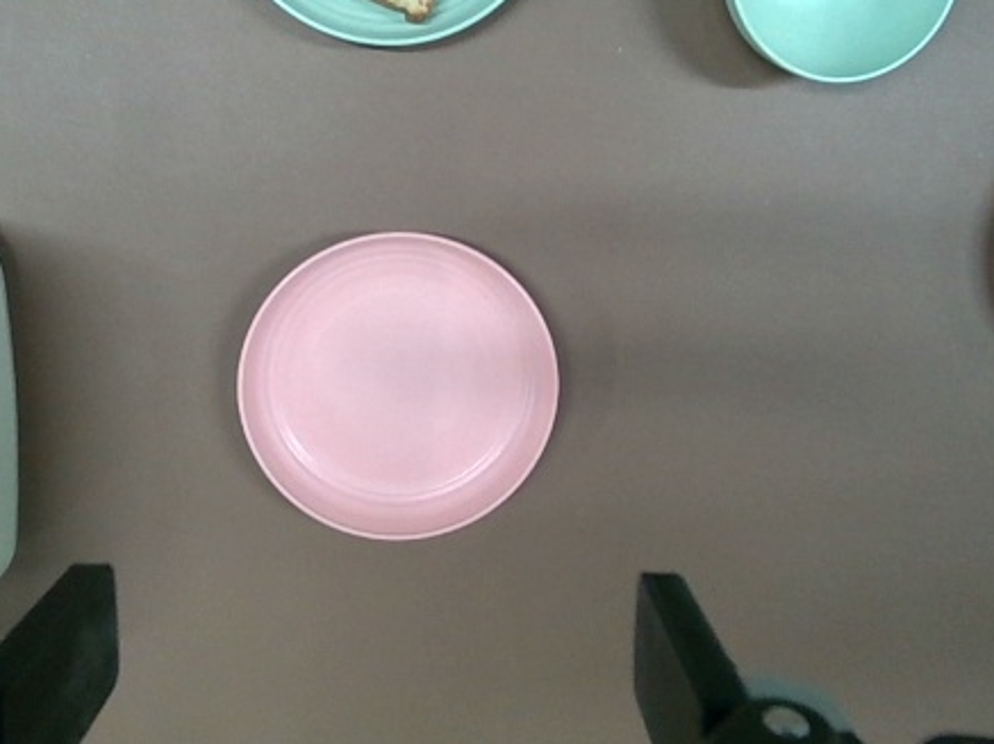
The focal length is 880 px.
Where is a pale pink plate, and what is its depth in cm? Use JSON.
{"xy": [396, 385], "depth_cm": 56.6}
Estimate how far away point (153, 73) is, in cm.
52.5
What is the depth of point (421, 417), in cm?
57.1
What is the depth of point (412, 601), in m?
0.60
